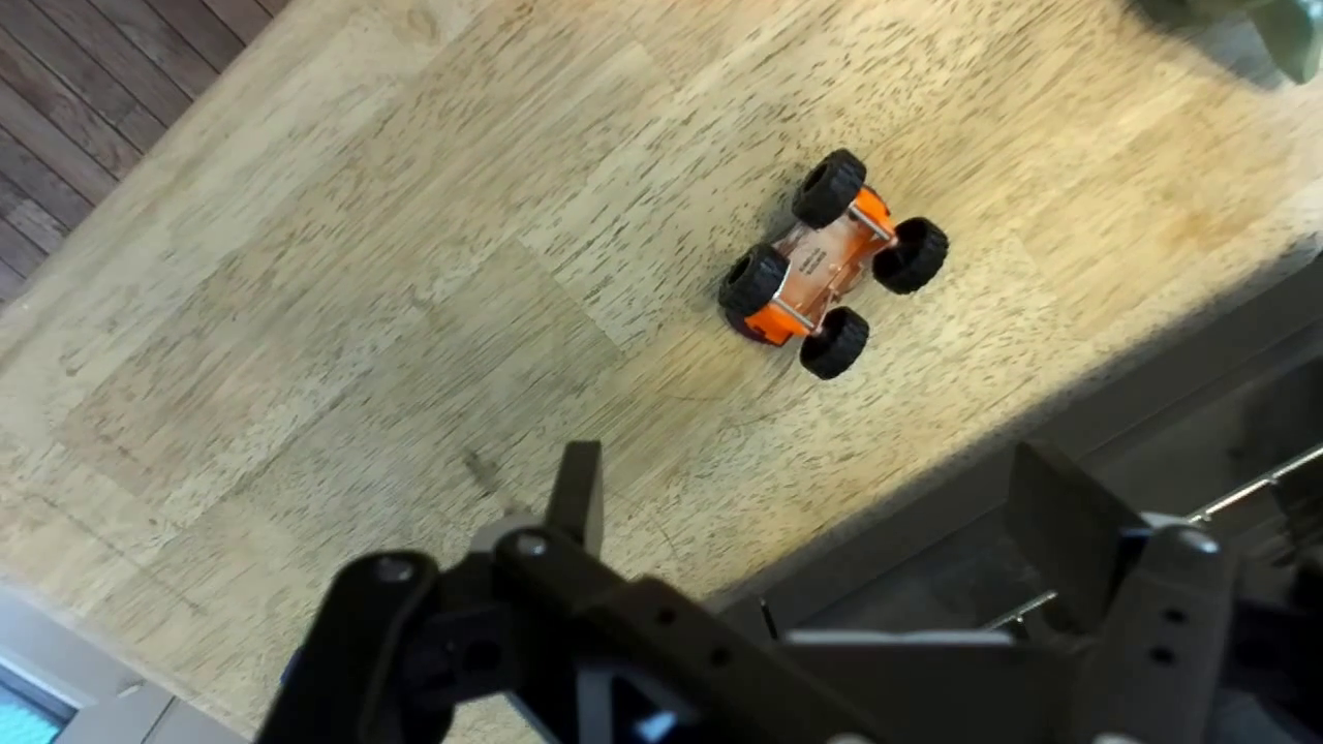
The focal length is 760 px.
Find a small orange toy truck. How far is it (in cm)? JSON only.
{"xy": [792, 277], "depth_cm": 29.4}
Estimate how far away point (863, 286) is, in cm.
31.0
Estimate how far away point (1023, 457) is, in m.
0.154
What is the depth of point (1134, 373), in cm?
33.3
